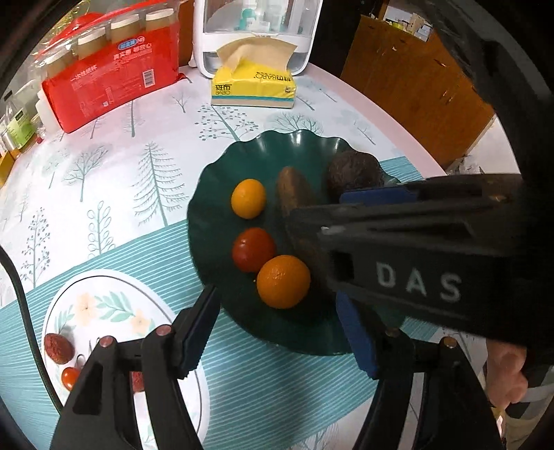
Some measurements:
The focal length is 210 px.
### How wide does the hand have to open to take the orange at pixel <283, 281> (metres)? Leave out the unit.
0.040

### Which one is deeper in the image, the yellow tissue box at pixel <254, 86> or the orange at pixel <283, 281>?
yellow tissue box

### Give the depth of the white floral plate at pixel <114, 305> relative to the camera. Measure in metres. Leave out the unit.
0.142

